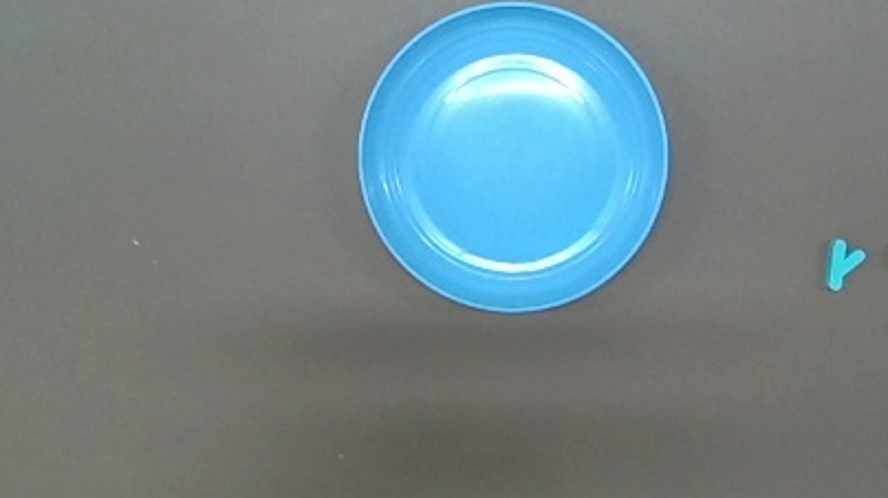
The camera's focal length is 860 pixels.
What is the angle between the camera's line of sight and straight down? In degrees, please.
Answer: 9°
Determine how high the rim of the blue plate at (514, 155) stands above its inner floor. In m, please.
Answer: 0.015 m
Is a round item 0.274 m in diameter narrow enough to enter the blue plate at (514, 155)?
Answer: no
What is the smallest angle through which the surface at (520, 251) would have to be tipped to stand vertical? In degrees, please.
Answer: 86°
